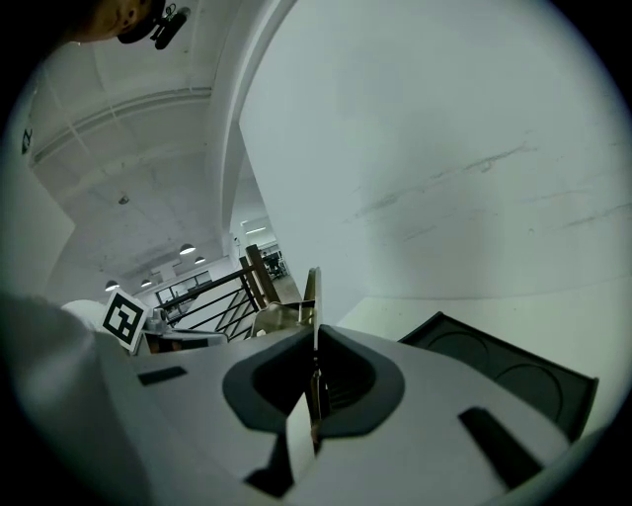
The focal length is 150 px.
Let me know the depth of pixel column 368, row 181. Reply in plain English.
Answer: It's roughly 0.38 m from the lens.
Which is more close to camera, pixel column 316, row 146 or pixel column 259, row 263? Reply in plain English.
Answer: The closer one is pixel column 316, row 146.
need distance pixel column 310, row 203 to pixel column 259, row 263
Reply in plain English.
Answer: Looks like 1.71 m.
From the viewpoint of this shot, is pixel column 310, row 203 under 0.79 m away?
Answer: Yes.
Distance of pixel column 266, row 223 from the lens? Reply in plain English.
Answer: Somewhere near 4.82 m.
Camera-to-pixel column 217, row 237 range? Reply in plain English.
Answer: Close to 4.41 m.
